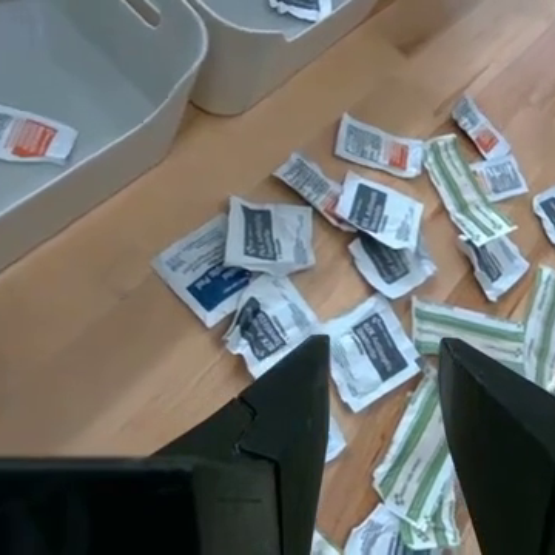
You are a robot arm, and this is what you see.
Operator: With x increasing toward the image's left edge, which of the green-and-white bandage strip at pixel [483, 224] or the packet at pixel [6, 133] has the smaller x?
Robot: The green-and-white bandage strip
Operator: To slide the packet at pixel [6, 133] horizontally in the image until it touches the green-and-white bandage strip, which way does the packet at pixel [6, 133] move, right or left?
Robot: Right
Operator: With image rows numbered from the top starting at zero, is the row number of the green-and-white bandage strip smaller than that of the packet at pixel [6, 133]?
Robot: No
Operator: If the image is read out row by row starting from the top, is the green-and-white bandage strip reached before the packet at pixel [6, 133]?
Robot: No
Operator: Going to the narrow pale green-white strip sachet at pixel [554, 290] and then back again, does the gripper move leftward first, in the camera's view?
Robot: No
